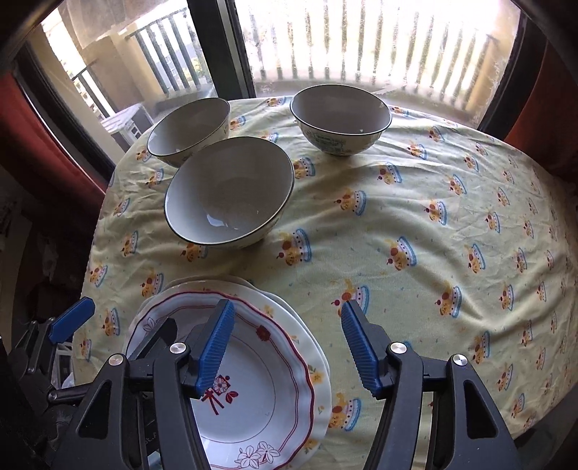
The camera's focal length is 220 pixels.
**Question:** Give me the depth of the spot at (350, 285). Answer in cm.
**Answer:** 21.5 cm

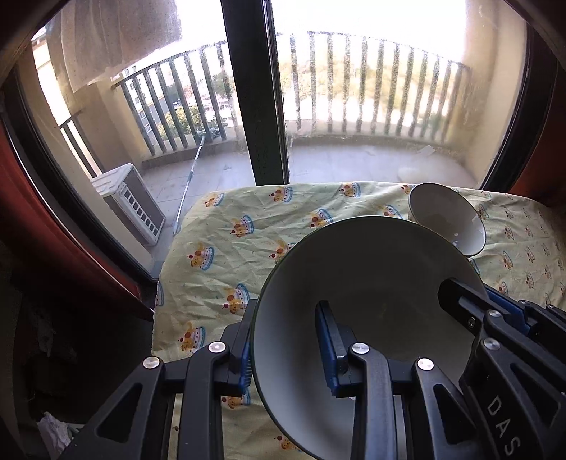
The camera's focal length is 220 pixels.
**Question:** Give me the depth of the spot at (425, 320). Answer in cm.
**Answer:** 10.5 cm

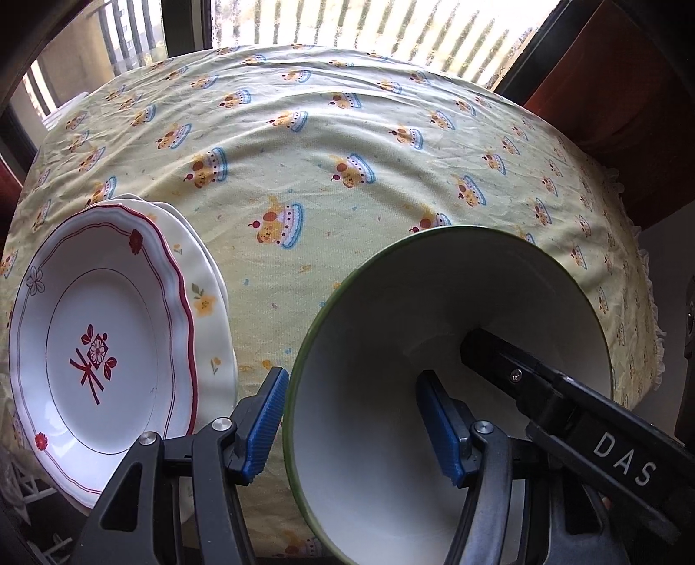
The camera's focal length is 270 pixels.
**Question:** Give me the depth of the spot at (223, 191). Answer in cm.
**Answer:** 16.9 cm

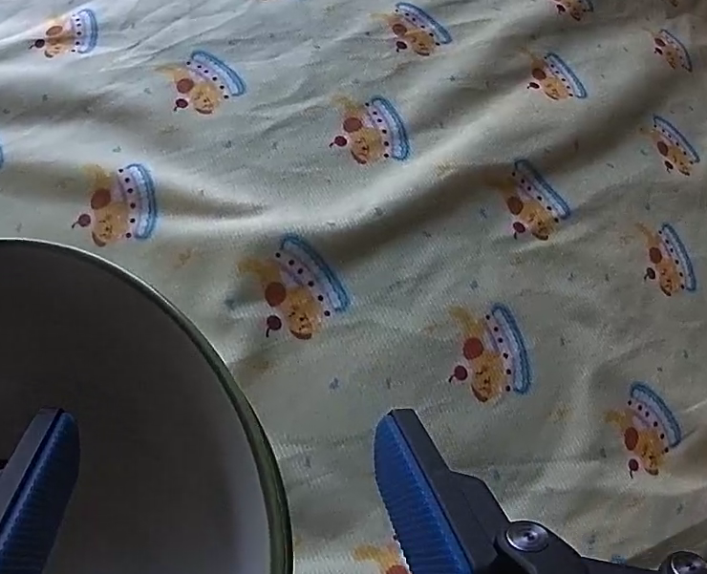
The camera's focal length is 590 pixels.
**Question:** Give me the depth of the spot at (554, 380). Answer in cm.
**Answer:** 23.0 cm

